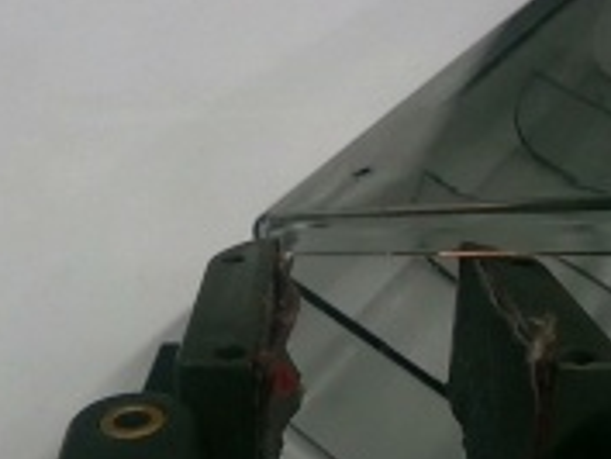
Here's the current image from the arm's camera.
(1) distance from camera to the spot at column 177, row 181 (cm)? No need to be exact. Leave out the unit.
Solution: 20
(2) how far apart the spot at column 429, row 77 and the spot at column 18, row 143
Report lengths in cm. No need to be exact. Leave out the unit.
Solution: 13
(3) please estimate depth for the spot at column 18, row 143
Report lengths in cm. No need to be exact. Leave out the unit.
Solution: 20
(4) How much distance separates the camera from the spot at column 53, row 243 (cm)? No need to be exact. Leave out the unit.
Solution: 18
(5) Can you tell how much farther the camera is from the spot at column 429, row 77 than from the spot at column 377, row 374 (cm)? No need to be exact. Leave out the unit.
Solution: 8
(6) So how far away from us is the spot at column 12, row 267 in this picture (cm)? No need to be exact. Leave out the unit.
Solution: 18
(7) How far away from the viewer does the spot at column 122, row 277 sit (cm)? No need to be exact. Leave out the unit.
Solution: 18
